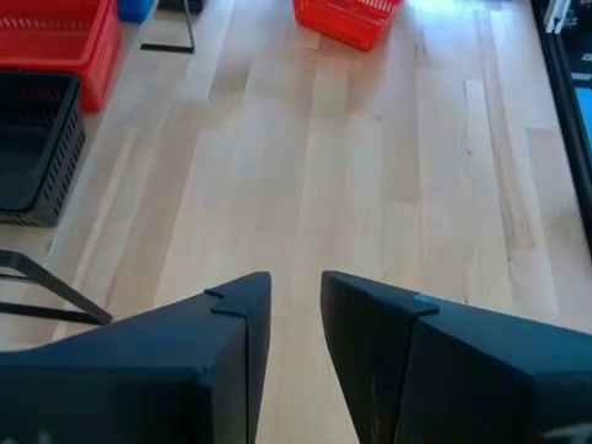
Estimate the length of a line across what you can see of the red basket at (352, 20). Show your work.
Physical size ≈ 13.7 cm
Edges: (302, 25), (389, 25)
Size in pixels = 389 - 302 = 87 px
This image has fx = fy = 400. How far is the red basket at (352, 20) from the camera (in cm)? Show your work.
Distance from the camera = focal length · physical size / size in pixels = 400 · 13.7 / 87 = 63.0 cm
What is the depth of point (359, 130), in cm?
54.6
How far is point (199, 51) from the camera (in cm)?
62.3
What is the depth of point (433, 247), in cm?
46.6
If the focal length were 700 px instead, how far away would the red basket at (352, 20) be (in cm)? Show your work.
Distance from the camera = focal length · physical size / size in pixels = 700 · 13.7 / 87 = 110.2 cm
